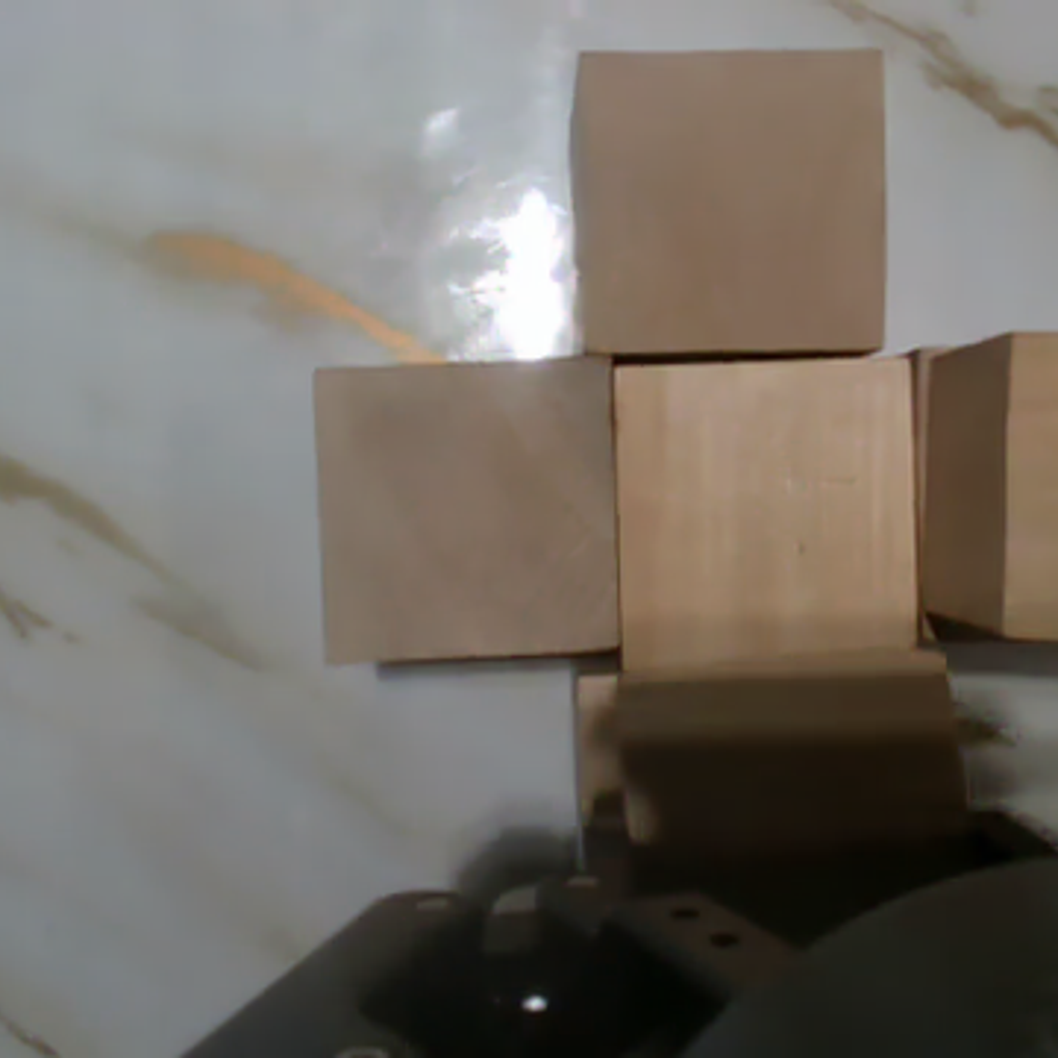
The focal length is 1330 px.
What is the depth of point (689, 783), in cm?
19.7
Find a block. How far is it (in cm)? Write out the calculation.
Pixel: (727, 136)
Opposite edges: (574, 202), (883, 202)
Size in the image = 883 - 574 = 309 px
Physical size: about 5.9 cm
Depth = focal length * physical size / size in the image = 1330 * 5.9 / 309 = 25.4 cm
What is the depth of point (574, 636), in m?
0.26
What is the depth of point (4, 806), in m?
0.32
